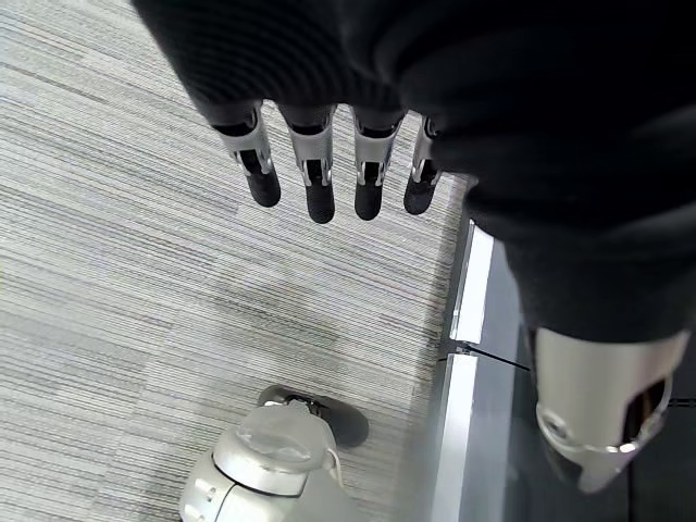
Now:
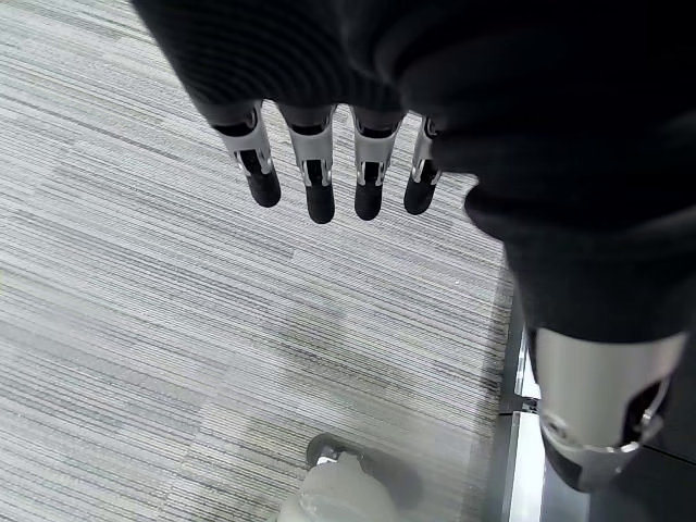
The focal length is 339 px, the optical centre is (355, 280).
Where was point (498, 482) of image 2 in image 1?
[433, 417]
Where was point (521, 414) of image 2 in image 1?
[455, 356]
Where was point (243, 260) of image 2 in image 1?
[183, 215]
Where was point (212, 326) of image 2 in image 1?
[152, 284]
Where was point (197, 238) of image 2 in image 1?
[128, 190]
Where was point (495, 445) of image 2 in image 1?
[433, 386]
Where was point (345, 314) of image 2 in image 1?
[295, 272]
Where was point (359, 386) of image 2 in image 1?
[309, 340]
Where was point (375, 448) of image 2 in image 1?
[324, 396]
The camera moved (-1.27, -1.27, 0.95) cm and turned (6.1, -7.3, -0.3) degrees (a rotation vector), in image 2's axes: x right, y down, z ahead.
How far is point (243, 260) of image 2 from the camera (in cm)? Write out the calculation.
Match in image 1: (183, 215)
Lens distortion: small
Without the rotation = (183, 215) rotated by (-6.1, 7.3, 0.3) degrees = (236, 254)
Parallax in x = 236 − 243 = -7 px, too small to triangulate
Depth by eye ≈ 60.2 cm
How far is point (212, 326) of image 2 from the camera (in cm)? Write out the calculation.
Match in image 1: (152, 284)
Lens distortion: small
Without the rotation = (152, 284) rotated by (-6.1, 7.3, 0.3) degrees = (206, 318)
Parallax in y = 318 − 326 = -8 px, too small to triangulate
Depth by eye ≈ 56.2 cm
